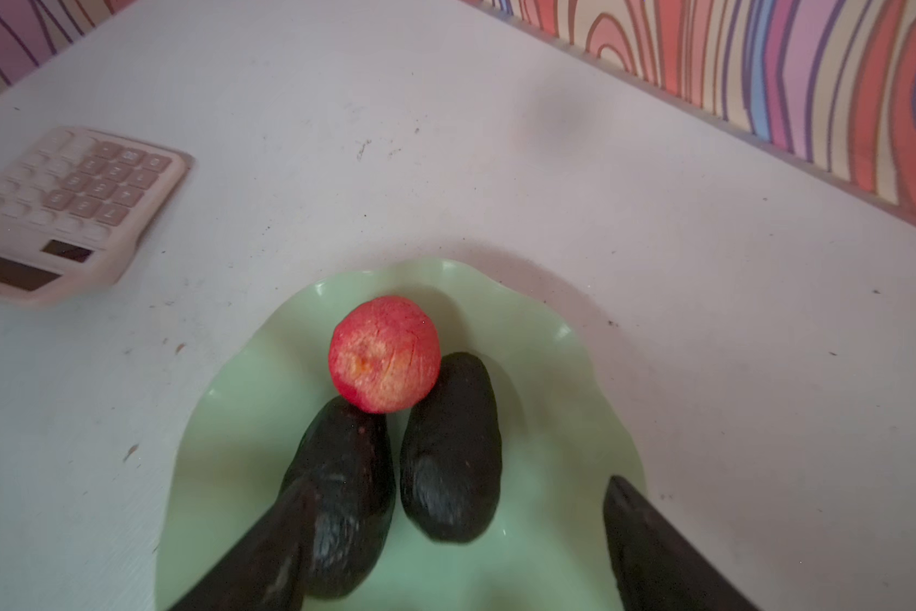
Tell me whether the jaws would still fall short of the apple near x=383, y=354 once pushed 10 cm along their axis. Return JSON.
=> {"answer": false}
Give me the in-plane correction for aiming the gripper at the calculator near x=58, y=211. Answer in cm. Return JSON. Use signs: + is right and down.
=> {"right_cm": -28.1, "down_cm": -1.5}
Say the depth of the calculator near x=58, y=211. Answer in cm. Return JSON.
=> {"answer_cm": 26.1}
